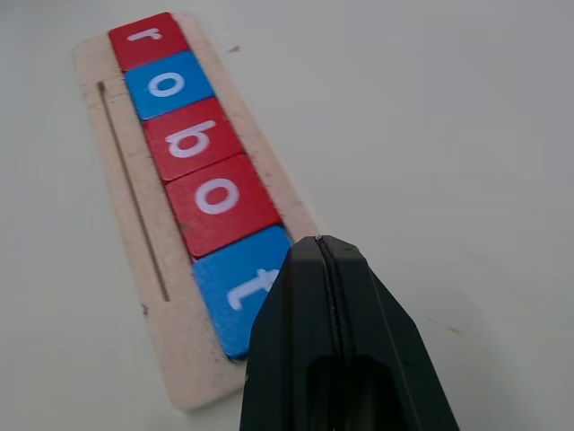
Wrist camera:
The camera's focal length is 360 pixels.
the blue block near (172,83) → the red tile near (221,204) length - 6.3 centimetres
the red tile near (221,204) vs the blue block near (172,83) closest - The red tile
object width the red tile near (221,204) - 3.1 centimetres
